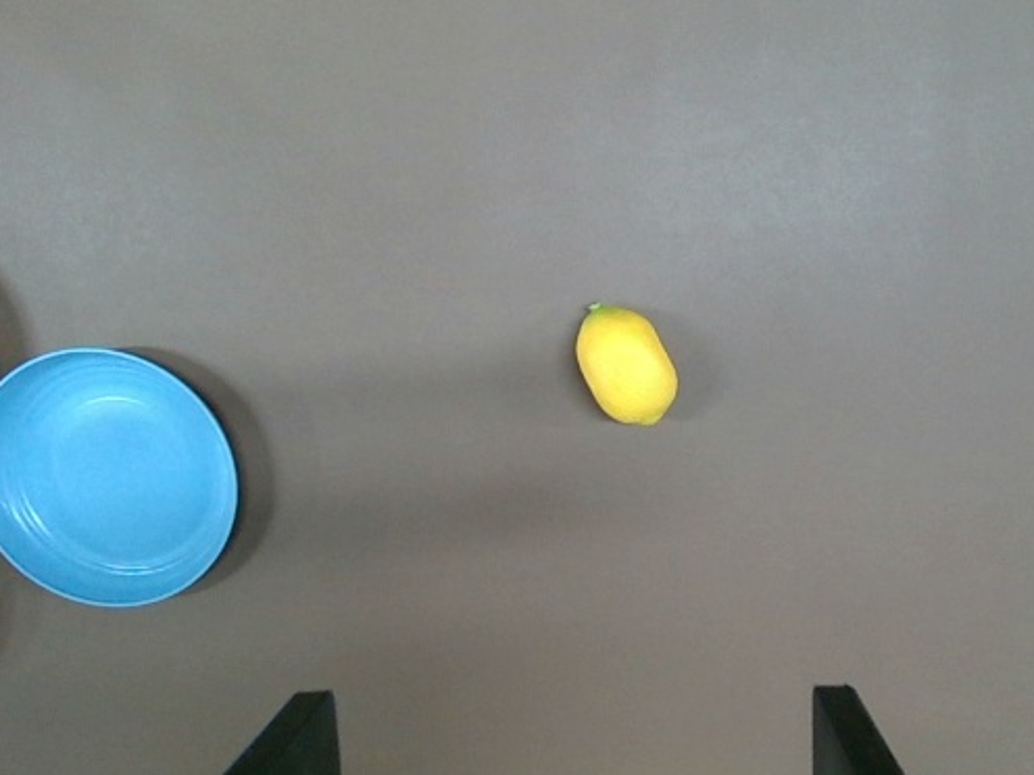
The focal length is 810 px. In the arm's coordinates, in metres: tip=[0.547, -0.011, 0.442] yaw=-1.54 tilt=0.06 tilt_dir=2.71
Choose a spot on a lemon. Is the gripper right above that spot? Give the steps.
Lemon: at (628, 369)
Spot straight below the gripper: (623, 396)
Gap right in the image ≈ 0.004 m
Gap up in the image ≈ 0.018 m
Image right, in the arm's axes = (cos(yaw), sin(yaw)) = (cos(-1.54), sin(-1.54)) = (0.031, -1.000)
Image up, in the arm's axes = (-sin(yaw), cos(yaw)) = (1.000, 0.031)
Move = gap right × image right + gap up × image up = 0.004 × (0.031, -1.000) + 0.018 × (1.000, 0.031) = (0.018, -0.003) m
Goal = tip + move = (0.547, -0.011) + (0.018, -0.003) = (0.565, -0.014) m
Distance to move = √(0.018² + (-0.003)²) = 0.018 m
Lined up (within 0.02 m)? 0.018 < 0.02, so yes
